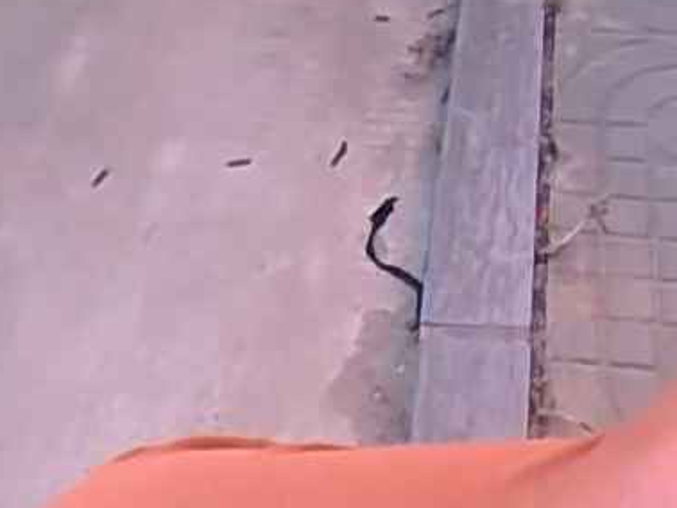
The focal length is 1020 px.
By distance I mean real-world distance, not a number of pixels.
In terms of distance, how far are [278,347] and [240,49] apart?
1.728ft

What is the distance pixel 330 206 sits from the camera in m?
1.23

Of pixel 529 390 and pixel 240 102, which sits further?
pixel 240 102

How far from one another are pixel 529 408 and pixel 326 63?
649 mm

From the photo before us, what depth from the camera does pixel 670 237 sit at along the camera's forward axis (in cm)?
100.2

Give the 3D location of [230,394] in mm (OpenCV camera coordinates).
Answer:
(-113, 147, 1074)

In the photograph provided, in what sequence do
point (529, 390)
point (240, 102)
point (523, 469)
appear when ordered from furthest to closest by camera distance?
point (240, 102), point (529, 390), point (523, 469)

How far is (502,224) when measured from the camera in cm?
102.6

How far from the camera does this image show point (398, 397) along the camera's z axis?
1055 millimetres

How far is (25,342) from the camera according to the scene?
3.730ft

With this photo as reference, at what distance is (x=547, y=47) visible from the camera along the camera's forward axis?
1.19m

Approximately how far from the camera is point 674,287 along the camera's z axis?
968 millimetres

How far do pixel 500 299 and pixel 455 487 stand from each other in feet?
1.92

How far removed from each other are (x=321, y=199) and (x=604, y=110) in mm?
348

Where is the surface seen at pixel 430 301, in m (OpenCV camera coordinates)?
(0.088, 0.045, 0.970)

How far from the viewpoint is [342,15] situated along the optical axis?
145.4 centimetres

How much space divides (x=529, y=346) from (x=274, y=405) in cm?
28.3

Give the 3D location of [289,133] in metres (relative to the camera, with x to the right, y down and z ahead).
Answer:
(-0.063, -0.155, 1.318)

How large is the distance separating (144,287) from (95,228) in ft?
0.45

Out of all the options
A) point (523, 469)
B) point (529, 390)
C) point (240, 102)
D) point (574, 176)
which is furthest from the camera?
point (240, 102)

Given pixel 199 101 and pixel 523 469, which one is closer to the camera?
pixel 523 469

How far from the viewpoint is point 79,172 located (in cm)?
130.8

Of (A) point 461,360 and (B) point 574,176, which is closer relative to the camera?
(A) point 461,360
